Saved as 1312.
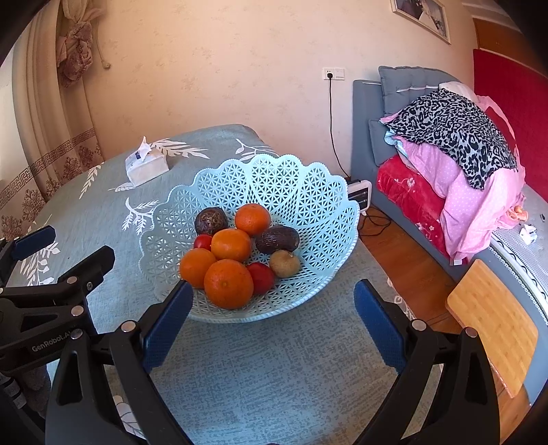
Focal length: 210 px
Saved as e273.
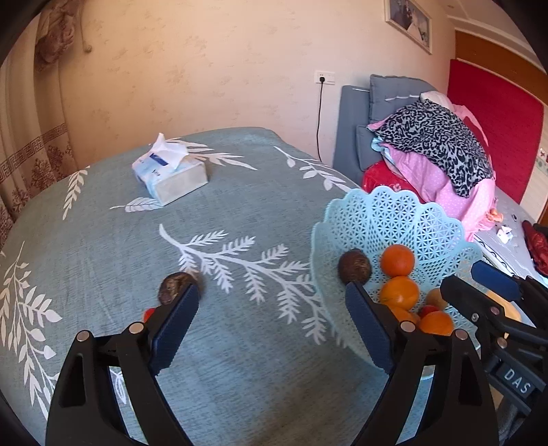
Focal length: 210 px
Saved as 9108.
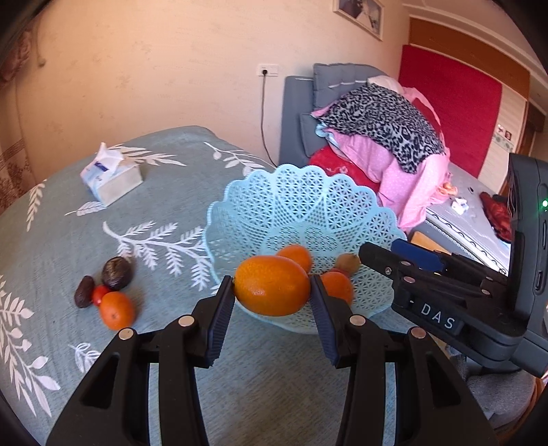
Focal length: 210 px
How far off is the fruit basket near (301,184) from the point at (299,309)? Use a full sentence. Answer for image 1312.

As the crow flies, the point at (299,309) to the fruit basket near (301,184) is 147 millimeters.

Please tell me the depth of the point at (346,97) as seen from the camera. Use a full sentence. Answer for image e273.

The estimated depth of the point at (346,97) from the camera is 1230 millimeters.

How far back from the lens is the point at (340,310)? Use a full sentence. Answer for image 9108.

The picture puts the point at (340,310) at a depth of 84 millimeters.

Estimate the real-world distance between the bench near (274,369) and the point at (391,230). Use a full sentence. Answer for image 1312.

Measured point to point, the bench near (274,369) and the point at (391,230) are 1352 millimeters apart.

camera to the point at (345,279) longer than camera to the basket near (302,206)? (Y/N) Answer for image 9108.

N.

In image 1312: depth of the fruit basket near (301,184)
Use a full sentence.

The fruit basket near (301,184) lies at roughly 251 millimeters from the camera.

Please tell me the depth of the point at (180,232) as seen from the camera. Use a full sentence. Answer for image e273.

The point at (180,232) has a depth from the camera of 252 millimeters.

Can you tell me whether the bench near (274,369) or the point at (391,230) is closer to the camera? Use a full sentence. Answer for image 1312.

Of the bench near (274,369) and the point at (391,230), the one in front from the camera's view is the bench near (274,369).

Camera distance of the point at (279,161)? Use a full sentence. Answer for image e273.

Looking through the camera, the point at (279,161) is about 406 millimeters away.

